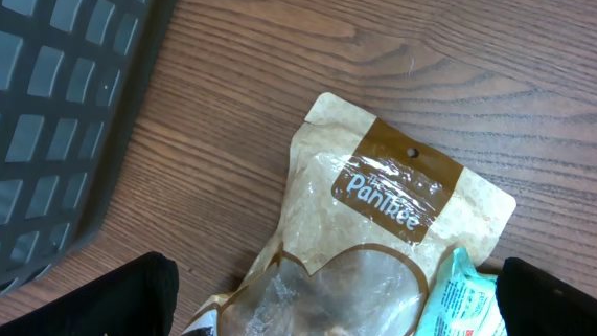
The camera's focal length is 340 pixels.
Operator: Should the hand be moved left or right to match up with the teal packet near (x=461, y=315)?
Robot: right
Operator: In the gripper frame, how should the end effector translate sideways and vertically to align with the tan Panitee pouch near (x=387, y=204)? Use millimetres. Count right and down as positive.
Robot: (36, 57)
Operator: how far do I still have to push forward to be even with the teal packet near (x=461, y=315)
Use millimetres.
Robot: 70
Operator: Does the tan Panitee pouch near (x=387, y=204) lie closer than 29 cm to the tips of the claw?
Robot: yes
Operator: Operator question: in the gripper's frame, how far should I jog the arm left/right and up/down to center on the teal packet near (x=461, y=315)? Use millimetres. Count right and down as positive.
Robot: (78, 107)
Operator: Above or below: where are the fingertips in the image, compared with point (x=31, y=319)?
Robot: above
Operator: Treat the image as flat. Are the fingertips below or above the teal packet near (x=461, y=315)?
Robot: above
